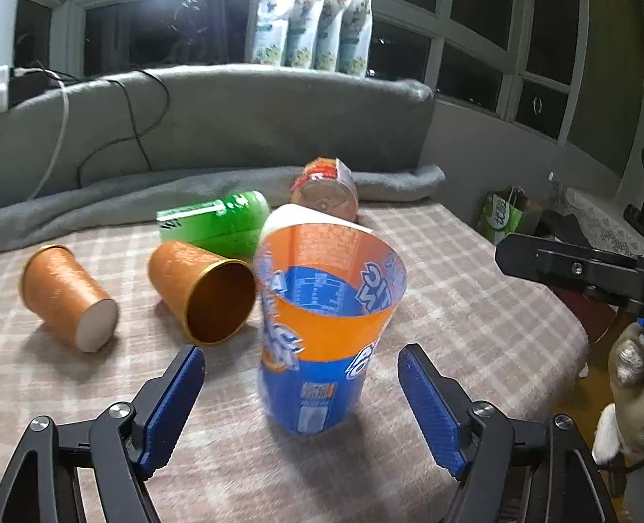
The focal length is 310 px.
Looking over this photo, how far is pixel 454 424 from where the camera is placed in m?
0.071

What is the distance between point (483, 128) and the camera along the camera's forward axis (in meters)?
0.584

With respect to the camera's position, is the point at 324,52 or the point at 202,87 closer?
the point at 202,87

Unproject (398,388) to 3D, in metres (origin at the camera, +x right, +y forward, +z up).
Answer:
(0.060, 0.217, -0.098)

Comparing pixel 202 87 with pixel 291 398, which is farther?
pixel 202 87

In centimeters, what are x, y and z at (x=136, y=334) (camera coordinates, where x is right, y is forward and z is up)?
(-15.8, 22.2, -6.2)

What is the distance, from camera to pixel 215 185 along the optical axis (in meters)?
0.384

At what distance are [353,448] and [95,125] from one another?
1.507 feet

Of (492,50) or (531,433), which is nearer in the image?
(531,433)

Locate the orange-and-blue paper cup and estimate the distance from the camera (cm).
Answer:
(322, 328), 11.9 cm

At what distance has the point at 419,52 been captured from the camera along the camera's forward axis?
3.937ft

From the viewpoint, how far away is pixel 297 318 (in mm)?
120

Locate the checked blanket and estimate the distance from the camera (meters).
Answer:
(481, 294), 0.329 meters

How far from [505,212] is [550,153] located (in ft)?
1.254

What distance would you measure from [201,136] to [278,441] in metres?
0.382

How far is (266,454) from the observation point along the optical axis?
164 mm

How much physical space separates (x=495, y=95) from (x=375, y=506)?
2121 mm

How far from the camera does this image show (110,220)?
0.333 metres

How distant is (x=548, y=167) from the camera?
79.5cm
